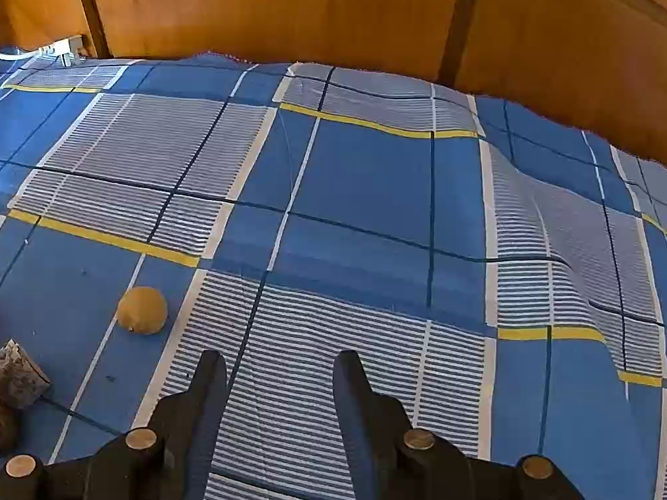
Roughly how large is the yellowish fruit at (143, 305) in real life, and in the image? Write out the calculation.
Physical span: about 2.5 cm
Edge pixels: (137, 333), (148, 286)
Apparent span = sqrt((148 - 137)^2 + (333 - 286)^2) = 48 px
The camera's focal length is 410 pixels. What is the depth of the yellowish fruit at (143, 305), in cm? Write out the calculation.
Distance = focal length * physical span / apparent span = 410 * 2.5 / 48 = 21.4 cm
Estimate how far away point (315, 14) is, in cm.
33.4
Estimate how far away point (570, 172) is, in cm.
28.4
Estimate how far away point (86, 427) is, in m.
0.18
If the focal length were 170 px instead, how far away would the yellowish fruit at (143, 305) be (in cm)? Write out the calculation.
Distance = focal length * physical span / apparent span = 170 * 2.5 / 48 = 8.9 cm
